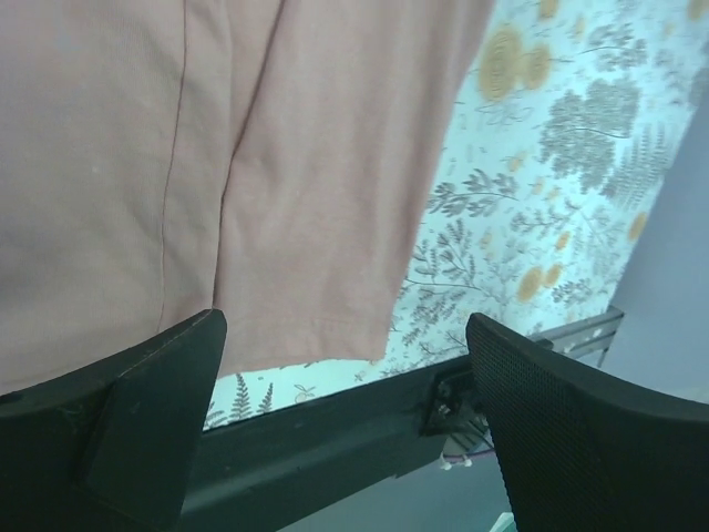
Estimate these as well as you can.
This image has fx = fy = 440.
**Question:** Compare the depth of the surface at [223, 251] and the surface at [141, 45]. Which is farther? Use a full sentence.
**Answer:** Of the two, the surface at [223, 251] and the surface at [141, 45], the farther is the surface at [223, 251].

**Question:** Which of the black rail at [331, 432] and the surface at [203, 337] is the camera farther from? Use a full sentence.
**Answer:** Of the black rail at [331, 432] and the surface at [203, 337], the one farther from the camera is the black rail at [331, 432].

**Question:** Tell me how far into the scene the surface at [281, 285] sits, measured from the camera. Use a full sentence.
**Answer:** Measured from the camera, the surface at [281, 285] is 24.7 cm away.

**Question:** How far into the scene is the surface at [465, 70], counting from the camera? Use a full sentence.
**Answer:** The camera sees the surface at [465, 70] at a depth of 26.4 cm.

